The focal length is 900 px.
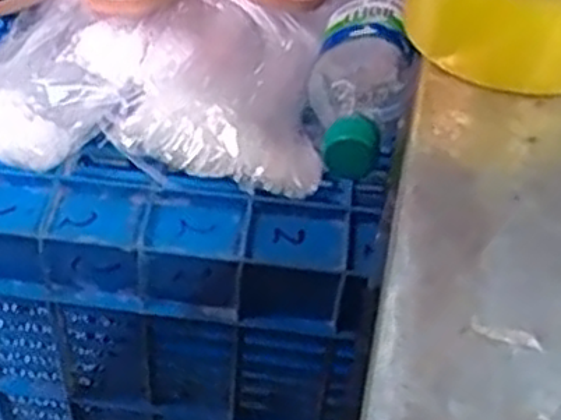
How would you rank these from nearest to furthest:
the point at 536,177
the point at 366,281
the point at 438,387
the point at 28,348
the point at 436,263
the point at 438,387, the point at 436,263, the point at 536,177, the point at 366,281, the point at 28,348

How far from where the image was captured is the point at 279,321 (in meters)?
0.540

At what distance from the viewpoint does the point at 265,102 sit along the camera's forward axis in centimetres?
59.9

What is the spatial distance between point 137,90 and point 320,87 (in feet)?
0.386

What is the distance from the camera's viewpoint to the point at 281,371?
22.95 inches

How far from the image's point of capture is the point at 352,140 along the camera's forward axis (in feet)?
1.688

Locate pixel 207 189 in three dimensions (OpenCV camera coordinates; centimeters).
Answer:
(-4.5, -1.2, 54.8)

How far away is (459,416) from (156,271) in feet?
0.823

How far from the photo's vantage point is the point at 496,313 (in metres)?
0.353

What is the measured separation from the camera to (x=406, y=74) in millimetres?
552

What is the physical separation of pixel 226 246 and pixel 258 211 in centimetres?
2.9

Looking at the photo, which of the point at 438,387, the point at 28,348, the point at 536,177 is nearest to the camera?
the point at 438,387

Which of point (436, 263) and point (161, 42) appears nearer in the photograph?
point (436, 263)

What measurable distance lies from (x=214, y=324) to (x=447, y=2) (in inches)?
9.06

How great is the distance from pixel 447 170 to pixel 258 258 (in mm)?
136

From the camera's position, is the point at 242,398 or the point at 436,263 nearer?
the point at 436,263

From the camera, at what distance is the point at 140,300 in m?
0.541

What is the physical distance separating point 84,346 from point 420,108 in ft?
0.904

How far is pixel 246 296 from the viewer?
0.530 meters

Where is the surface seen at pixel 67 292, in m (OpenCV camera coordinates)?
(-0.131, 0.051, 0.546)

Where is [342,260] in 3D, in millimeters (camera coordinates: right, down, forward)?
(35, 29, 517)

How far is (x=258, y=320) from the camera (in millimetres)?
539
